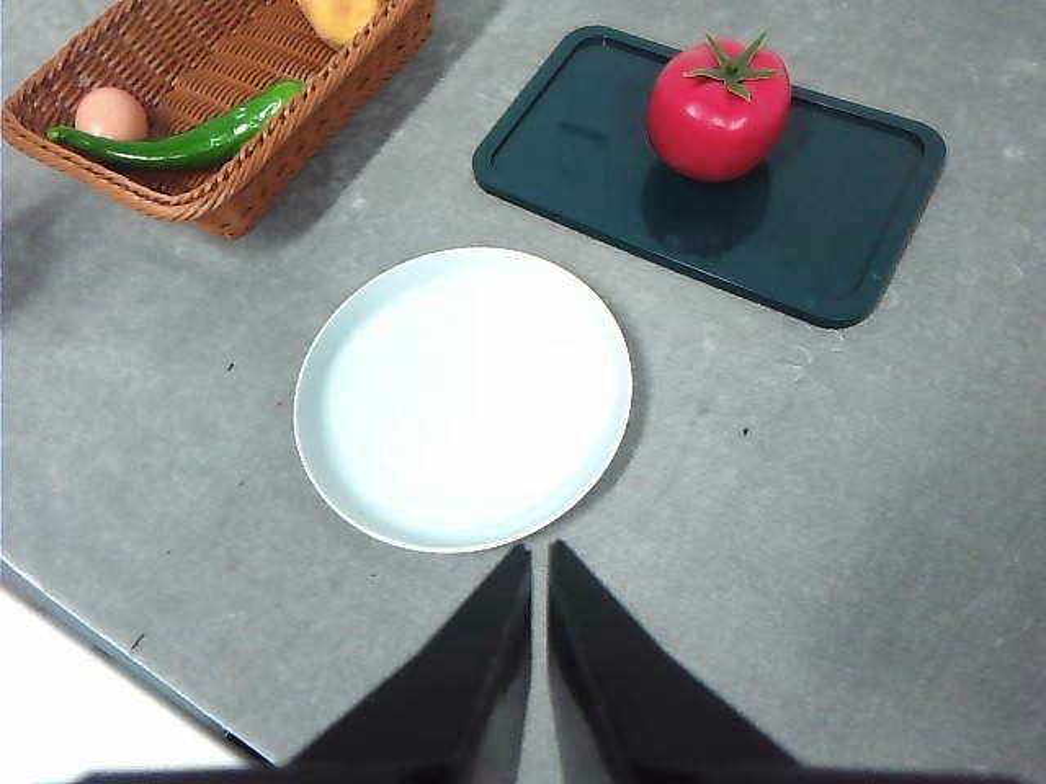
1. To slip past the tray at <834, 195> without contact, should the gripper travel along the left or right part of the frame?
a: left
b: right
a
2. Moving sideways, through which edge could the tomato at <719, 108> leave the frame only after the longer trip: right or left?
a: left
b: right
a
